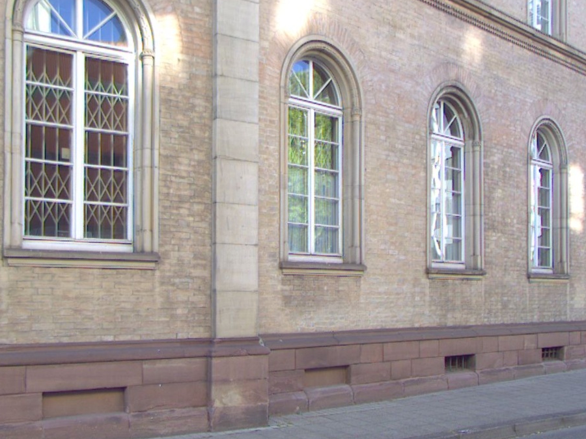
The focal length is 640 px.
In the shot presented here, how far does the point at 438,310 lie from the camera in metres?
10.2

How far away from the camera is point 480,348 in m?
10.8

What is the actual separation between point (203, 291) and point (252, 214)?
101cm

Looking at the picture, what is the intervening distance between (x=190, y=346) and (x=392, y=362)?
3643mm

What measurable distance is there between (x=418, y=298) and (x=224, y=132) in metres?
4.35

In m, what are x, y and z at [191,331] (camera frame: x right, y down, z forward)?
(-1.09, 1.14, 6.70)

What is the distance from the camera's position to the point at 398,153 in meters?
9.64

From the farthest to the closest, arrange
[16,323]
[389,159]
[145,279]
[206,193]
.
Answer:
1. [389,159]
2. [206,193]
3. [145,279]
4. [16,323]

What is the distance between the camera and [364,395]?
28.3 feet

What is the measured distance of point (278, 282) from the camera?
309 inches

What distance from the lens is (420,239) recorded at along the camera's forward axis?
992cm

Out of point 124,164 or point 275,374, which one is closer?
point 124,164

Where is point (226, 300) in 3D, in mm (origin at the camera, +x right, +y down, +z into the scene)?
(-724, 837, 6882)

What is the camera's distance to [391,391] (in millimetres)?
9011

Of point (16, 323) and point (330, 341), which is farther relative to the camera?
point (330, 341)

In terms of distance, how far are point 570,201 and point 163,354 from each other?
990cm

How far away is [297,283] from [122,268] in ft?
8.37

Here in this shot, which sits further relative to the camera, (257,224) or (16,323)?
(257,224)

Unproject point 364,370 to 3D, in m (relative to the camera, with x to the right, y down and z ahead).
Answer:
(0.97, 1.98, 8.77)

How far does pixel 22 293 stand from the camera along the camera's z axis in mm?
5713

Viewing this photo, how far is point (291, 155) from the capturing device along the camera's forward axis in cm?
888

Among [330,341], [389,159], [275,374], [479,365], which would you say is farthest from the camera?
[479,365]

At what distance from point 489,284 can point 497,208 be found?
1.27 m
